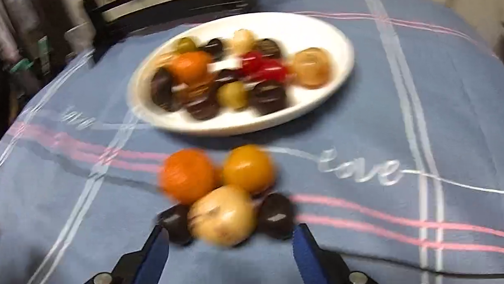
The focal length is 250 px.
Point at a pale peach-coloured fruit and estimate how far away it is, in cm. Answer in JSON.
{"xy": [223, 215], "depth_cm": 15.7}
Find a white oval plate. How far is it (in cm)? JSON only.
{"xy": [334, 40], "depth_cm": 25.2}
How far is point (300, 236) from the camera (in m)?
0.108
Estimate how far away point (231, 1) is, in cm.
38.5
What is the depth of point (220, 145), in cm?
22.9
